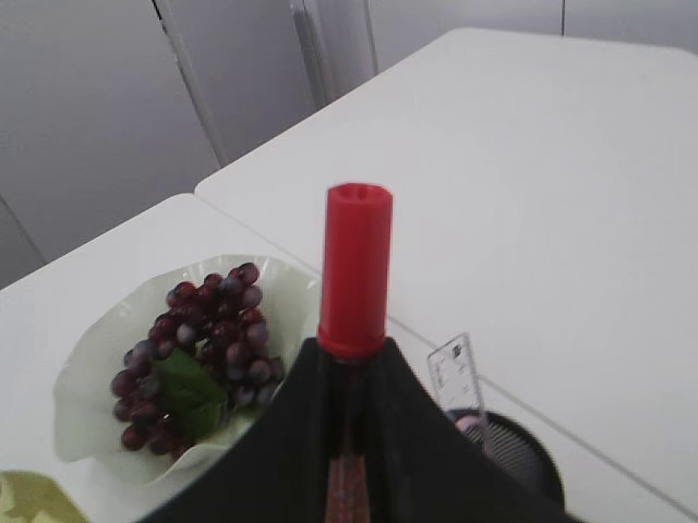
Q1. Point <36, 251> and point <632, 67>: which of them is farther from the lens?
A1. point <36, 251>

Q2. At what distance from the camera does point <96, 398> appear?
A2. 0.431 m

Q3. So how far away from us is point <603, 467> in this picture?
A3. 0.344 m

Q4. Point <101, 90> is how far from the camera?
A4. 1.026 m

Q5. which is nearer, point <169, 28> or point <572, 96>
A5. point <572, 96>

